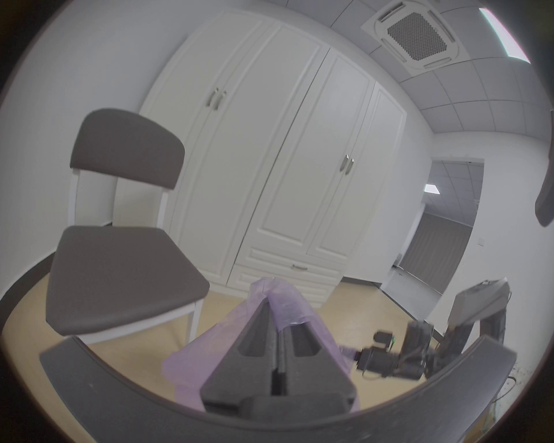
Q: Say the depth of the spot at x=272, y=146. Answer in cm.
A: 70.2 centimeters
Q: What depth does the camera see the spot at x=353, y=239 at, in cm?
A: 97.9 centimeters
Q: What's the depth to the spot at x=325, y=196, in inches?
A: 33.1 inches
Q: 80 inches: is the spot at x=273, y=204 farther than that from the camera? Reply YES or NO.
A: NO
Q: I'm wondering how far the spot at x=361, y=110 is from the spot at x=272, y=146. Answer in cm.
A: 65.4 centimeters
